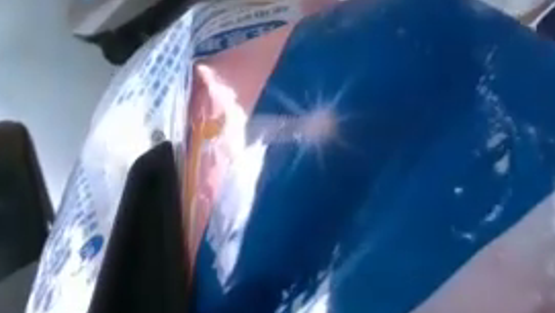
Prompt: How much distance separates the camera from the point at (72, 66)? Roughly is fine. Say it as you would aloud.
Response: Two hundred thirty-nine centimetres.

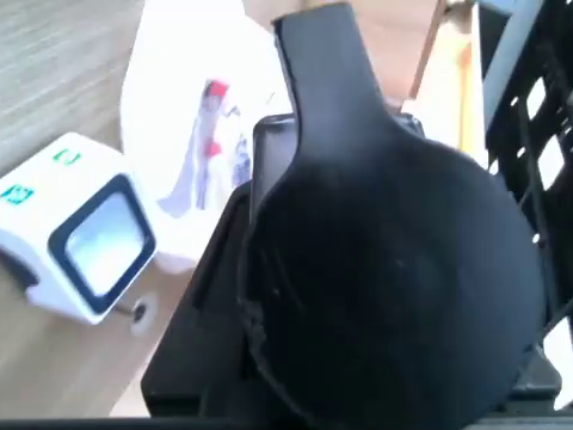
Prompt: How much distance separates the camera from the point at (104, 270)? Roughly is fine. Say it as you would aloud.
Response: Thirty centimetres.

